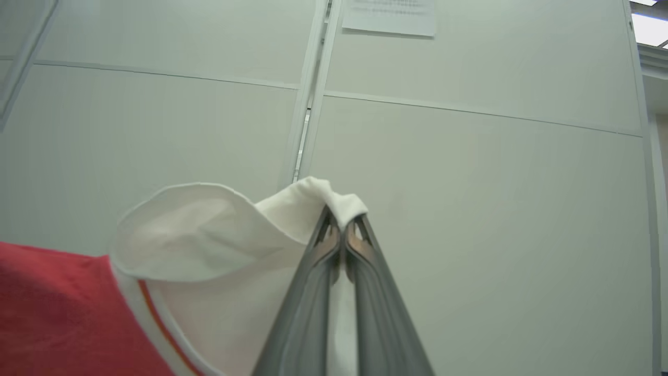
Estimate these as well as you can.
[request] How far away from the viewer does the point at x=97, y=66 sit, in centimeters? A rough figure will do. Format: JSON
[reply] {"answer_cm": 85}
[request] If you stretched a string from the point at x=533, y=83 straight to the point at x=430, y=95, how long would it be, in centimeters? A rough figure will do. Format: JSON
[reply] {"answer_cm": 33}
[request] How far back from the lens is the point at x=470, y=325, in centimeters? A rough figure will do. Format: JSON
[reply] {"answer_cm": 64}
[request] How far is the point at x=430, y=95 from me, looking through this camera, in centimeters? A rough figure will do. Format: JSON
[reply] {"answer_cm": 79}
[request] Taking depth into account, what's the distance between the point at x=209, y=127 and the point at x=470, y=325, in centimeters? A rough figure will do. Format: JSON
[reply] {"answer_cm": 91}
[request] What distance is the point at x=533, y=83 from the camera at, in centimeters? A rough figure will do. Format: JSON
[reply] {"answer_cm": 78}
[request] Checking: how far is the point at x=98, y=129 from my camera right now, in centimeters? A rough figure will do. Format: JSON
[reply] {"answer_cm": 78}
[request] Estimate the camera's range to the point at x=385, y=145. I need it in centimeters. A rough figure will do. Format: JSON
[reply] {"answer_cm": 76}
